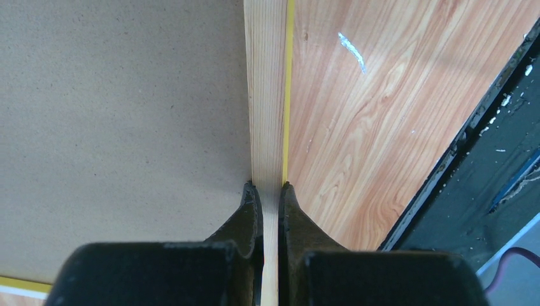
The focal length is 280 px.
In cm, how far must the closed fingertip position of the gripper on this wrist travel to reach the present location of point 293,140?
8.0

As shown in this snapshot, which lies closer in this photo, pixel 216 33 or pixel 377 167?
pixel 216 33

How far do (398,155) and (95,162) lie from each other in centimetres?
25.2

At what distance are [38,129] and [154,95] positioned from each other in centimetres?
9.7

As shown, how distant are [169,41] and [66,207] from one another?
192 mm

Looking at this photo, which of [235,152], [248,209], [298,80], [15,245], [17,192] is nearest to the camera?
[248,209]

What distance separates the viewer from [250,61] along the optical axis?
0.116 metres

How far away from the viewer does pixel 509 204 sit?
275mm

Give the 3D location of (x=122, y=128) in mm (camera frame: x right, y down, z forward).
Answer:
(-113, -20, 203)

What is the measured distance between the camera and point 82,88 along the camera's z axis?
18.5cm

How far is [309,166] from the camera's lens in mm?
238

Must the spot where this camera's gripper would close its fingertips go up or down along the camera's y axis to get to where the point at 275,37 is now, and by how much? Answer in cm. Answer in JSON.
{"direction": "up", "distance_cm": 6.3}

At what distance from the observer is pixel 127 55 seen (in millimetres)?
173

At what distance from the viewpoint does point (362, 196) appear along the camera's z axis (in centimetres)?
26.2

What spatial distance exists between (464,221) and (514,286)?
18.6cm

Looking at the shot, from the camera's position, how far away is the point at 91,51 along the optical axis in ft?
0.561

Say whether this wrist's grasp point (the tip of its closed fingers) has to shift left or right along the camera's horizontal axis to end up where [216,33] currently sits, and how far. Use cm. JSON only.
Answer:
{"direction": "left", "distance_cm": 3.4}

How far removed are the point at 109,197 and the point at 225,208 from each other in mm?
103

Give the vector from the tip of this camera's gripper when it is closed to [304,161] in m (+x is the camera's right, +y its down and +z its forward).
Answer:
(0.026, -0.012, 0.085)

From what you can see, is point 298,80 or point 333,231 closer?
point 298,80

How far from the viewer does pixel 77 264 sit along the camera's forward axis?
3.3cm

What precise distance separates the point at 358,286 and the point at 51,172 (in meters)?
0.277

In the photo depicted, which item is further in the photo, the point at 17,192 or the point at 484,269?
the point at 484,269

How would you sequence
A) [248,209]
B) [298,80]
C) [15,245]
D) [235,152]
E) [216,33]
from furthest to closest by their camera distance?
[15,245], [235,152], [298,80], [216,33], [248,209]

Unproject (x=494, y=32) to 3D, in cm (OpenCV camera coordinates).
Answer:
(14.5, -8.2, 18.0)

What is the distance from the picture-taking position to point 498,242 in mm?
312

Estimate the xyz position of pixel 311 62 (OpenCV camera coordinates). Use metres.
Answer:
(0.024, -0.063, 0.186)
